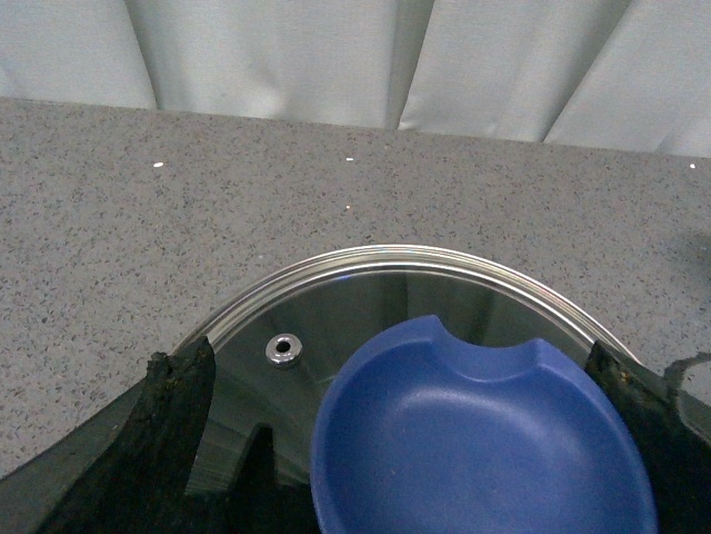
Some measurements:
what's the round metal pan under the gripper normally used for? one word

Cooking

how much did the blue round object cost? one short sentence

I can't tell its price from the photo.

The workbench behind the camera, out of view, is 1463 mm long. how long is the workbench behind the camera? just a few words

1463 mm

L/R offset to the small polished metal vent at 282,349 from the tips, in centimeters?

Left 3.7cm

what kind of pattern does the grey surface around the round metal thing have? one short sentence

It has a fine speckled pattern.

